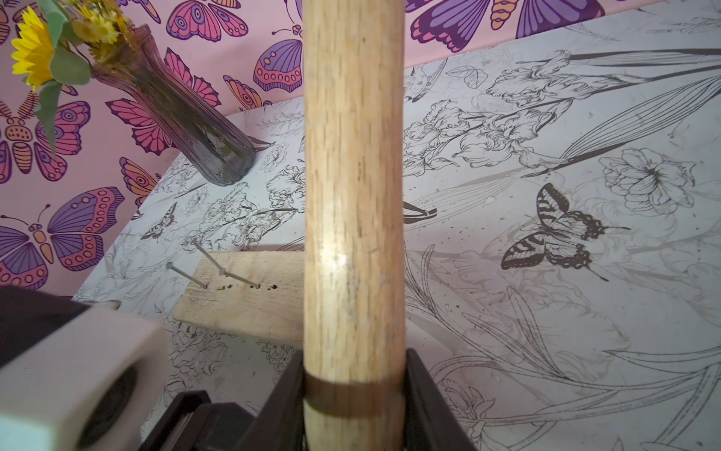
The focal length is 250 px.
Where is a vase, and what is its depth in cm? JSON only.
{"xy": [219, 149], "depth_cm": 42.2}
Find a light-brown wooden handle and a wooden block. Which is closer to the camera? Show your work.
Light-brown wooden handle: at (354, 335), depth ≈ 7.7 cm
Wooden block: at (231, 307), depth ≈ 25.8 cm
Compare the depths: 7.7 < 25.8
Closer to the camera: light-brown wooden handle
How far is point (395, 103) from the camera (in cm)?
8.4
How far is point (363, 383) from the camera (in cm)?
7.6
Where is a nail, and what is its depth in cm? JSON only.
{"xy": [169, 265], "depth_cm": 38.6}
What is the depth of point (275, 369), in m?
0.249
